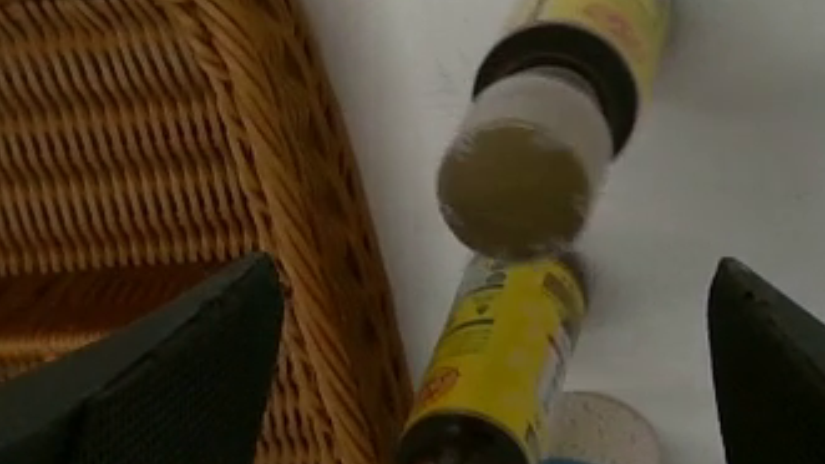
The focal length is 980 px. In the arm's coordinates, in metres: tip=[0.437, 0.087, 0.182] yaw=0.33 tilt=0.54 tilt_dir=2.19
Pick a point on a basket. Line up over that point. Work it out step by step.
Basket: pixel (48, 125)
Going straight down, the gripper lands at: (519, 217)
Error right in the picture ≈ -0.200 m
Error up in the picture ≈ -0.045 m (measured in the arm's xy plane; from this camera angle, the point appears above the landing spot)
Picture right, in the arm's axes = (cos(yaw), sin(yaw)) = (cos(0.33), sin(0.33)) = (0.946, 0.324)
Picture up, in the arm's axes = (-sin(yaw), cos(yaw)) = (-0.324, 0.946)
Move = error right × picture right + error up × picture up = -0.200 × (0.946, 0.324) + (-0.045) × (-0.324, 0.946) = (-0.175, -0.107) m
New position = tip + move = (0.437, 0.087) + (-0.175, -0.107) = (0.262, -0.020) m
Length of the move = √((-0.175)² + (-0.107)²) = 0.205 m
Lined up to begin with (within 0.02 m)? 0.205 ≥ 0.02, so no
